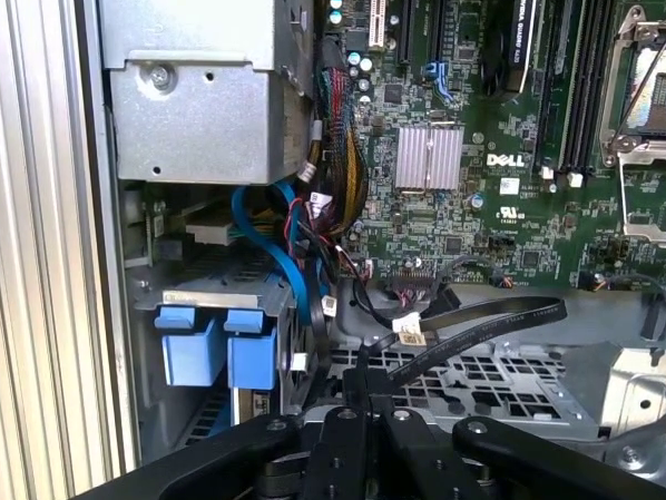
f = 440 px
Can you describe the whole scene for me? The camera looks into an open computer case with a green circuit board at the upper right and a silver metal housing at the upper left. Bundles of coloured wires and flat cables run through the middle, and two blue plastic pieces sit side by side at the lower left. The black gripper reaches in from the bottom edge, above a metal surface with many cut-out holes.
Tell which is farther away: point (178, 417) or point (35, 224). Point (35, 224)
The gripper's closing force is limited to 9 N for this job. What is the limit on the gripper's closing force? The closing force is limited to 9 N.
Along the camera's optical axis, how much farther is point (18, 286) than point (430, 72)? 83 millimeters
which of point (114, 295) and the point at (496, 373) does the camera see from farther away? The point at (496, 373)
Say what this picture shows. It shows the inside of an open desktop computer or workstation, with a black gripper reaching in from below.
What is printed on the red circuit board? The board is green, and it says DELL.
